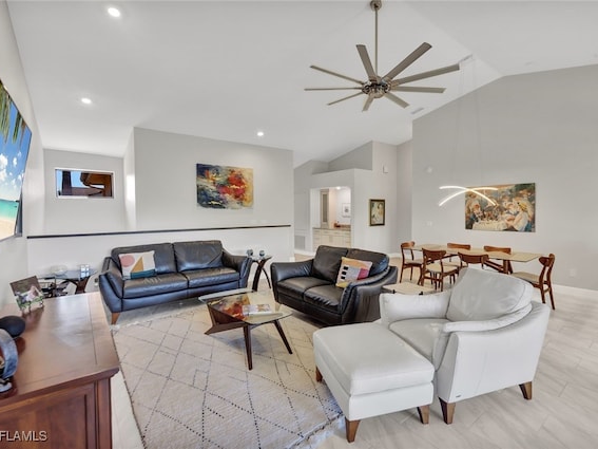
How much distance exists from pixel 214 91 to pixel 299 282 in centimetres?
317

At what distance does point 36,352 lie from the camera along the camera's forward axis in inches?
54.4

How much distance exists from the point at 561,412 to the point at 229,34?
4.58 metres

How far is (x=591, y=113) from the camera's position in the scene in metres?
4.46

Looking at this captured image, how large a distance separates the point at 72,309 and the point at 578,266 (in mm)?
6786

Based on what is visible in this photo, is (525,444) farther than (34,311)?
No

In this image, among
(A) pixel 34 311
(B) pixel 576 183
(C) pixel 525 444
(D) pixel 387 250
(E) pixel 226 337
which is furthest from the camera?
(D) pixel 387 250

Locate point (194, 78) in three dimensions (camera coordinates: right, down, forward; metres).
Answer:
(-1.45, -2.03, 4.11)

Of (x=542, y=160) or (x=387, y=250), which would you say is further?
(x=387, y=250)

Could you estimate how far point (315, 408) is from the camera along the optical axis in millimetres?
2010

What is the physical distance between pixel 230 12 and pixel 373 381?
3.61 m

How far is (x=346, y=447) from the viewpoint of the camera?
1.69m

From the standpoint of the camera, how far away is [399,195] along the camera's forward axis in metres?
8.71

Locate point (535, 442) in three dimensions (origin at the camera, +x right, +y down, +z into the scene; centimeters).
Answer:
(142, 130, 166)

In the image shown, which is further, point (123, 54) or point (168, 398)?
point (123, 54)

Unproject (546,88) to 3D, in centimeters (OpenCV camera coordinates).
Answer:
(435, -238, 485)

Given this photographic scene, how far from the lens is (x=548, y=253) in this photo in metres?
4.95

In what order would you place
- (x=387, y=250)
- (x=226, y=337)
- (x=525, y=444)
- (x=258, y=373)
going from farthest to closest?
1. (x=387, y=250)
2. (x=226, y=337)
3. (x=258, y=373)
4. (x=525, y=444)

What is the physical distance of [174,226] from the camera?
5698 millimetres

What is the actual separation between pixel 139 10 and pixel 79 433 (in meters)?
3.43

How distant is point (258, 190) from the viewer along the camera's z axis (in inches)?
264

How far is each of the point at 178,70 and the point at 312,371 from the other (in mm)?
3944

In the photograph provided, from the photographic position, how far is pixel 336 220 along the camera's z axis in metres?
9.51
